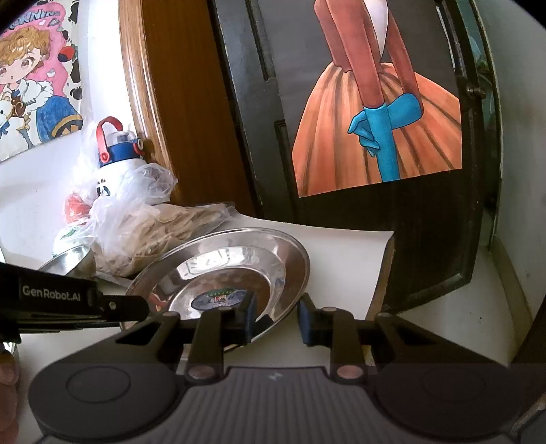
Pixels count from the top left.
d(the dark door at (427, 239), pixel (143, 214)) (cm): 86
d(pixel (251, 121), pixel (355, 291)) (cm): 52
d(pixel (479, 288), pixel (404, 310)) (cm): 42
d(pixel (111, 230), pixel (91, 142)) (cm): 25
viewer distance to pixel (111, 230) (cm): 26
